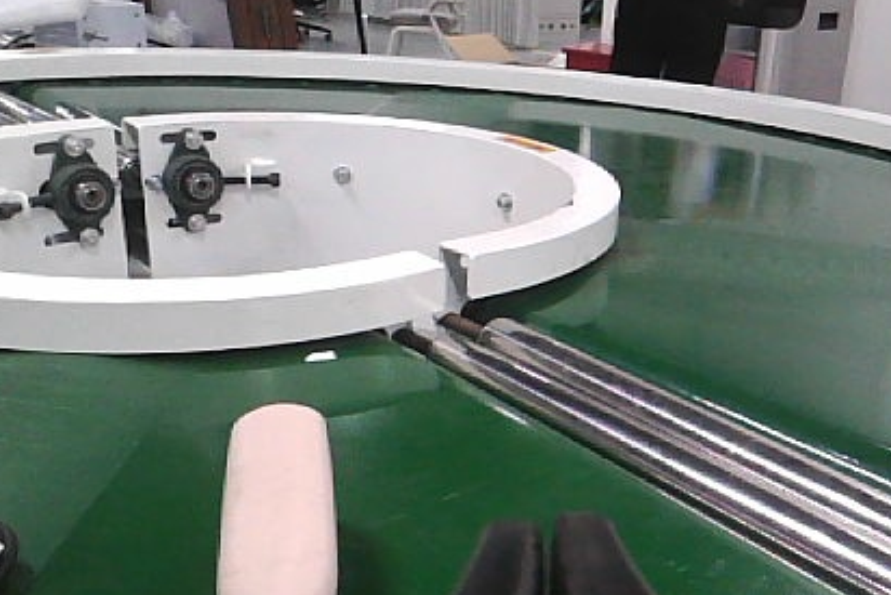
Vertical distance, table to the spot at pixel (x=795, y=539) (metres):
0.00
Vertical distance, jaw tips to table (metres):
0.18
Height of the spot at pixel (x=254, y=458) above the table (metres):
0.05
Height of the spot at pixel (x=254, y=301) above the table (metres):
0.03
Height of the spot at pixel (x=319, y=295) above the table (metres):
0.03
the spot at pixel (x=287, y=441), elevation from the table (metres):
0.05
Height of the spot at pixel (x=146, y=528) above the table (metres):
0.00
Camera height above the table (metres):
0.25
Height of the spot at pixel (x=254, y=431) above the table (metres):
0.05
